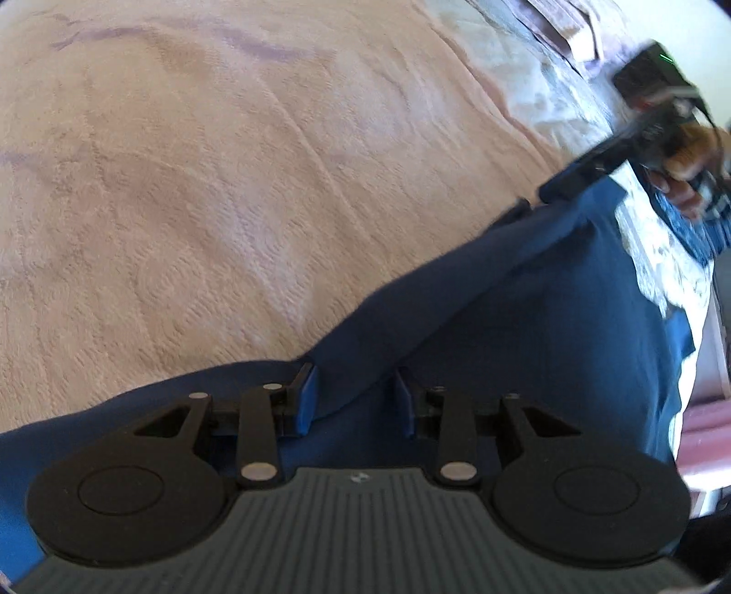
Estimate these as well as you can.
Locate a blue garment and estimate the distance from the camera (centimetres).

(x=526, y=329), 19.0cm

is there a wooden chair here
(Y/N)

N

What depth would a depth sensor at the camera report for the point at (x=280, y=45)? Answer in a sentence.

The point at (x=280, y=45) has a depth from the camera of 23.8cm.

